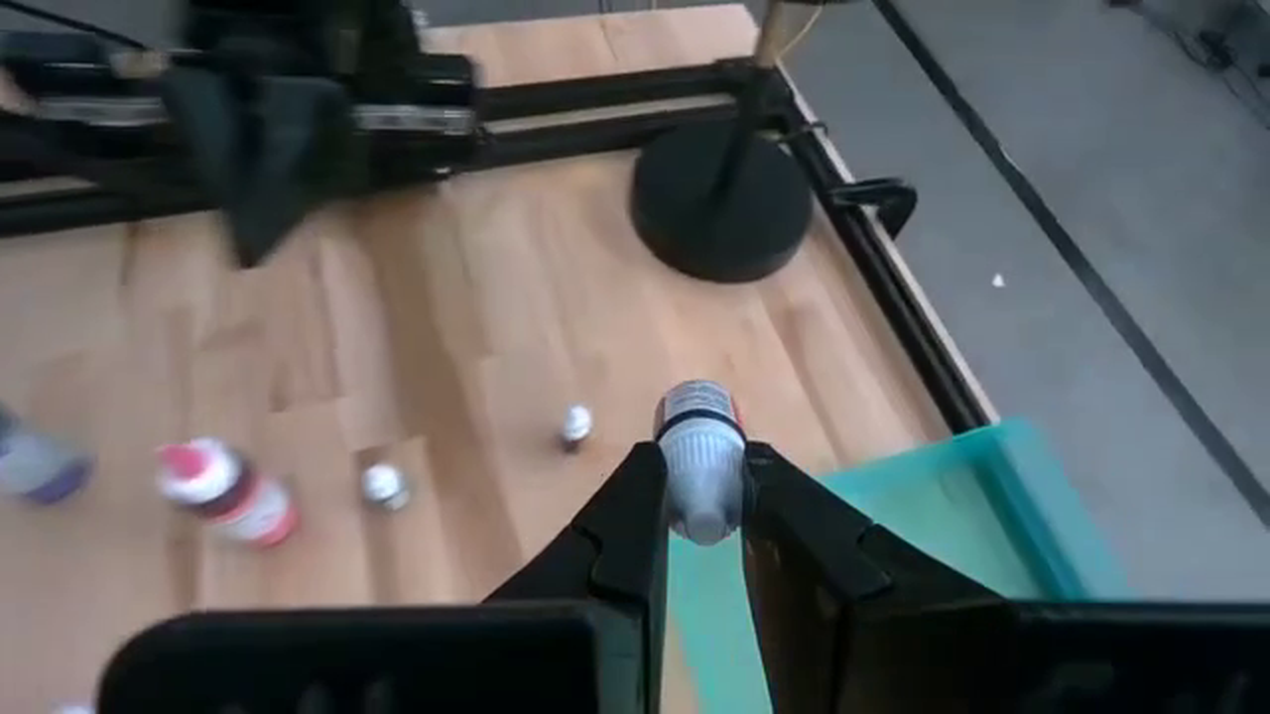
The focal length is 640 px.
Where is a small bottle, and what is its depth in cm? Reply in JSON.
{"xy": [213, 484], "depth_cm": 30.2}
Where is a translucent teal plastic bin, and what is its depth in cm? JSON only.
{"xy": [973, 494], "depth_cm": 44.9}
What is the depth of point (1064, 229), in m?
1.819
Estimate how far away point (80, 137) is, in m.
0.281
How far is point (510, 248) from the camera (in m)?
0.502
